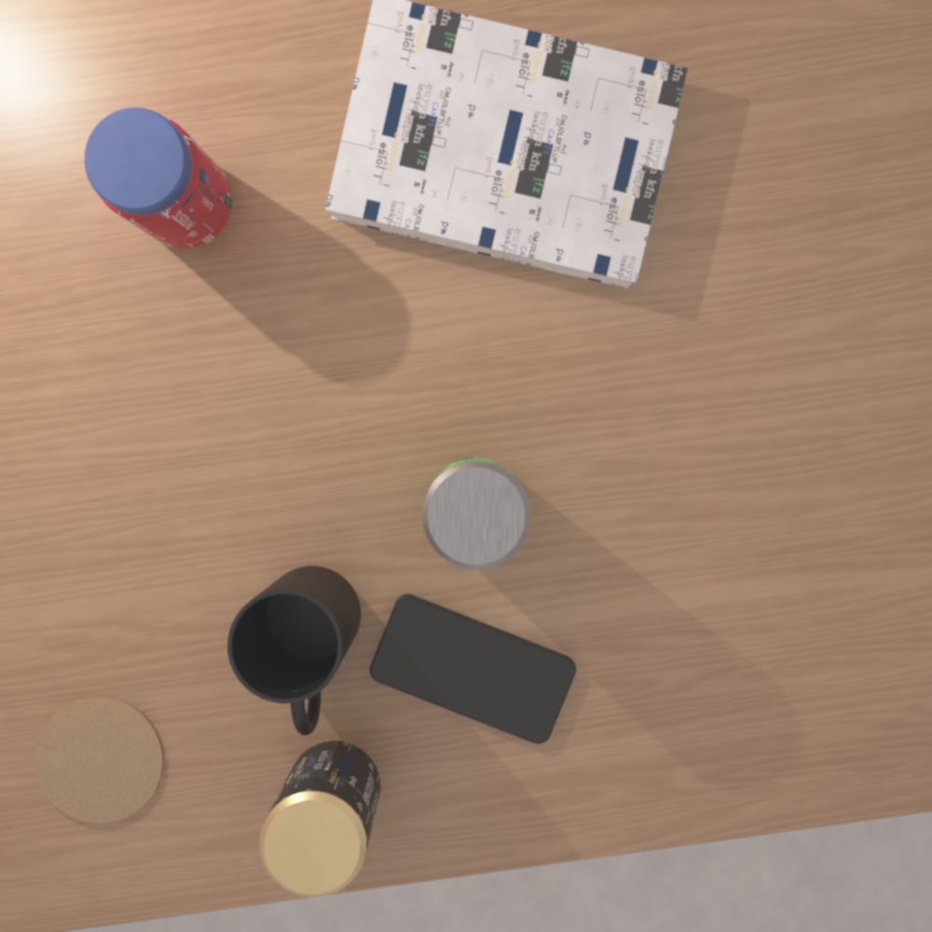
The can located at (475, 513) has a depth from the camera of 595 millimetres.
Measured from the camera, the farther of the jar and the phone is the phone.
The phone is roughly 76 millimetres across.
